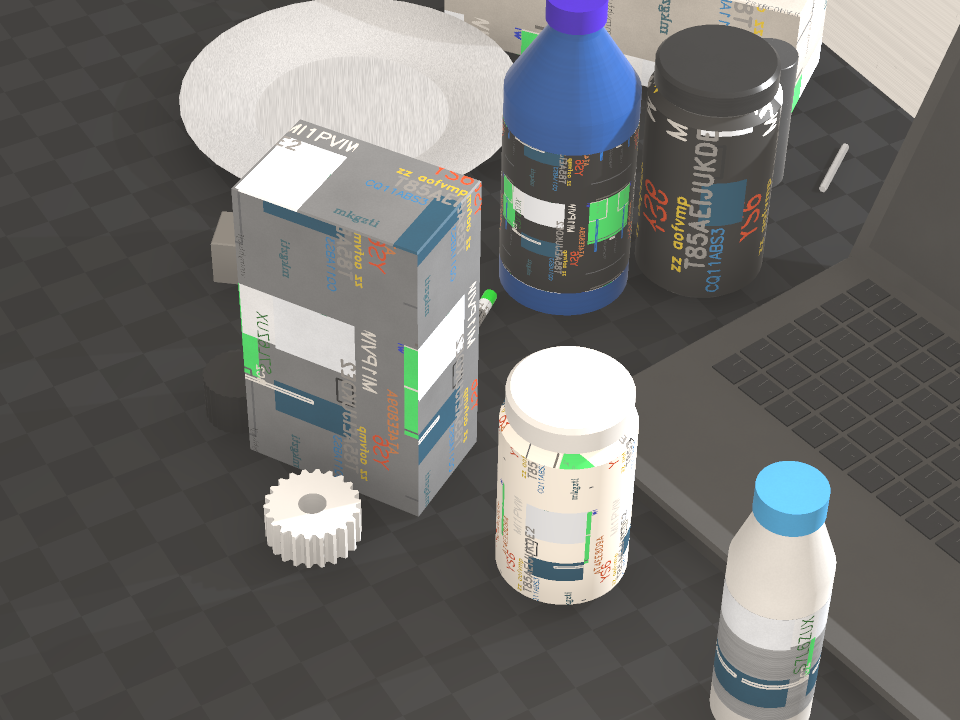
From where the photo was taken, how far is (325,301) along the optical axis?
103.4cm

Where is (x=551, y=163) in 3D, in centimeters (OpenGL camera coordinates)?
(3.5, 9.7, -114.0)

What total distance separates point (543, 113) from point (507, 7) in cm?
24.9

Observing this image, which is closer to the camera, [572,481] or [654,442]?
[572,481]

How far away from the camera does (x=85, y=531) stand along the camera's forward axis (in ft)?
3.566

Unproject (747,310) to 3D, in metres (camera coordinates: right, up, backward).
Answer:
(0.140, 0.026, -1.210)

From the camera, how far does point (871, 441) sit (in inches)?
44.12

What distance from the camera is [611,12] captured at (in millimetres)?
1331

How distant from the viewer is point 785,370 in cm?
115.7

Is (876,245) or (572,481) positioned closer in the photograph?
(572,481)

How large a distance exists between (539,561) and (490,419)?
0.427ft

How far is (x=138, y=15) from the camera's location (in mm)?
1402

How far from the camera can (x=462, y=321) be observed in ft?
3.483

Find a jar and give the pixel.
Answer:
(708, 160)

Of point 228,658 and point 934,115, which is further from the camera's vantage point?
point 934,115

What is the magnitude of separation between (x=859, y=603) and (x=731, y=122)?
24.9cm

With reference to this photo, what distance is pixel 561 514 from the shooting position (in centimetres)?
101.0

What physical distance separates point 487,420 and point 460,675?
0.536 feet
